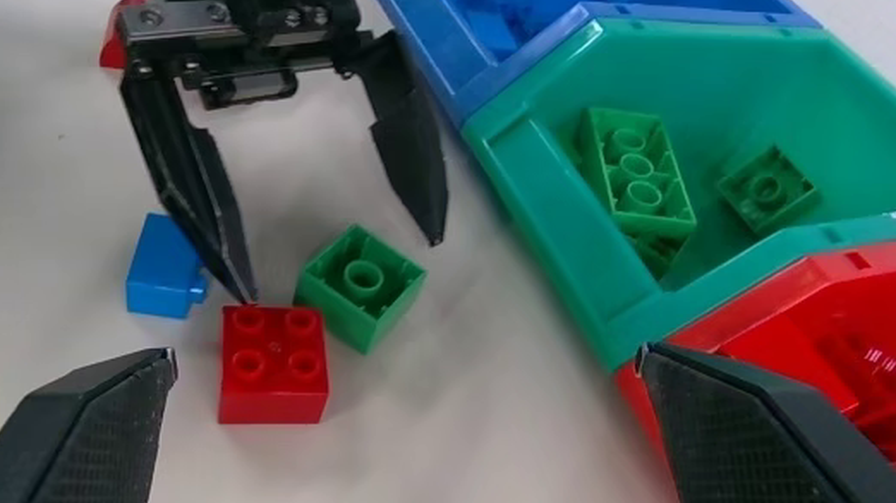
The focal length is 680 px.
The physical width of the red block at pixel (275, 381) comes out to 1.2 inches.
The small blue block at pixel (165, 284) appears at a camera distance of 8.2 inches.
